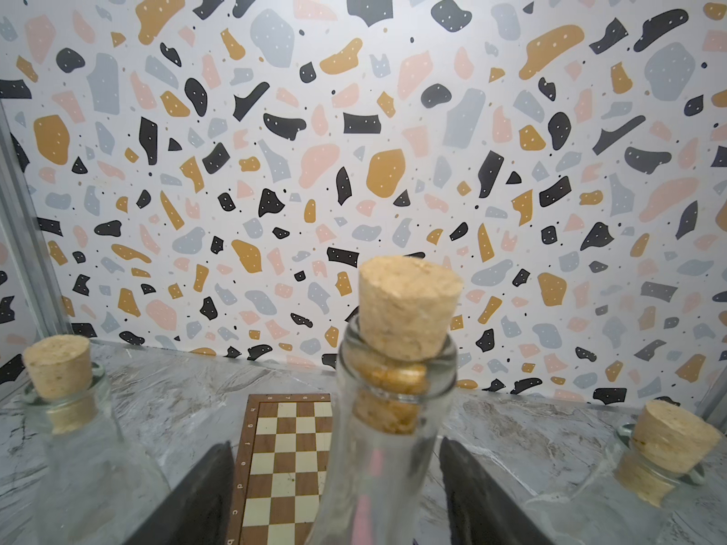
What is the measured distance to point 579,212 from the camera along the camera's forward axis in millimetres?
482

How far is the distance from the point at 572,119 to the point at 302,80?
1.197 feet

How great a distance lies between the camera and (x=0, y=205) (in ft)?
1.39

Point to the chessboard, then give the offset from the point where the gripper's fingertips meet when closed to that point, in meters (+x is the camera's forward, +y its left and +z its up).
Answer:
(285,453), offset (0.262, 0.087, -0.152)

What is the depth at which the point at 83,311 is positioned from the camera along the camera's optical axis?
20.45 inches

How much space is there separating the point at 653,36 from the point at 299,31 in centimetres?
43.0

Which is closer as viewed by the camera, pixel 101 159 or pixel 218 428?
pixel 218 428

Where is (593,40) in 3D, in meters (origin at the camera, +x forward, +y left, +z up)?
(0.408, -0.278, 0.265)

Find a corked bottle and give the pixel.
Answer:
[379,447]

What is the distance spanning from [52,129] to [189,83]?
22.2 cm

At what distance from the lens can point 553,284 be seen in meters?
0.52

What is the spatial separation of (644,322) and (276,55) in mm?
687

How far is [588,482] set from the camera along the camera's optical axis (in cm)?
15.9

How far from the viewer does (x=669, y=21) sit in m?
0.40

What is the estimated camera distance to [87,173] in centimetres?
44.0

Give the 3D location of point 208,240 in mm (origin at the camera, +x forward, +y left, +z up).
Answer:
(481, 255, 49)

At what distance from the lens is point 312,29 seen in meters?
0.40

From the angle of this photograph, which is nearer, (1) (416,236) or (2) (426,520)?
(2) (426,520)

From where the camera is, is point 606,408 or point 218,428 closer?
point 218,428
